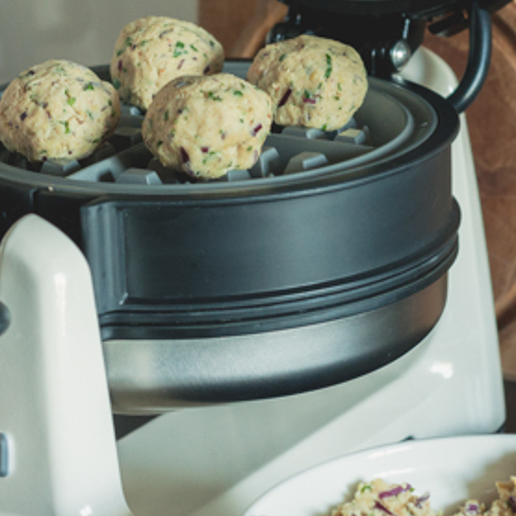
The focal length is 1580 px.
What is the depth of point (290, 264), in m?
0.599
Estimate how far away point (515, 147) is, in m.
0.929
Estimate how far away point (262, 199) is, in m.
0.585
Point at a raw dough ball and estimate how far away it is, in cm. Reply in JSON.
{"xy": [208, 125], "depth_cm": 61.7}
